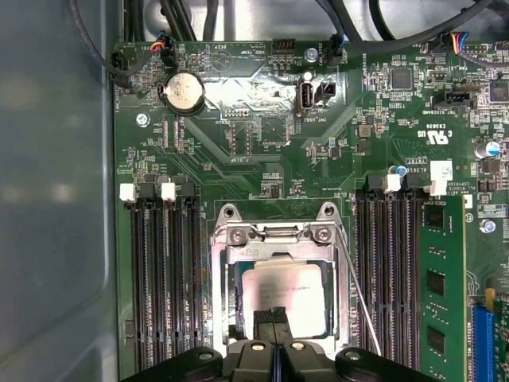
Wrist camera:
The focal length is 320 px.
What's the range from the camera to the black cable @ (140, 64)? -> approx. 16.0 cm
